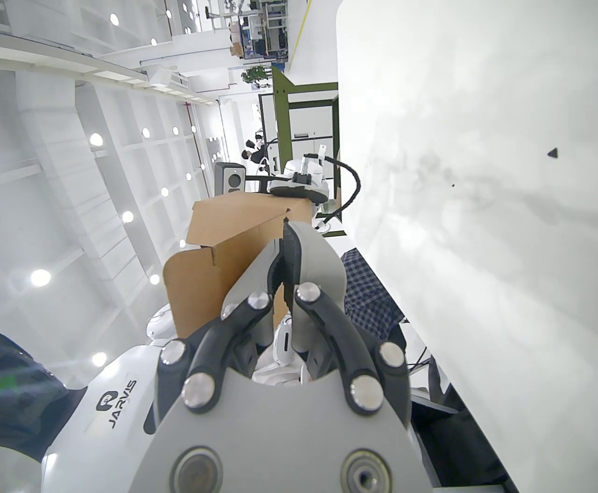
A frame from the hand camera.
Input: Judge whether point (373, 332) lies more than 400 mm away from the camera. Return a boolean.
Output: True
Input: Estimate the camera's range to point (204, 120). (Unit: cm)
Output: Roughly 635 cm
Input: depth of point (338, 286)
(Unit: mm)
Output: Roughly 96 mm
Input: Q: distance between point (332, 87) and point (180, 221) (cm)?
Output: Roughly 576 cm
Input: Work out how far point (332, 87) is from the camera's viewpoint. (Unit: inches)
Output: Roughly 33 in
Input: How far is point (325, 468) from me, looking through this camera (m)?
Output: Roughly 0.04 m
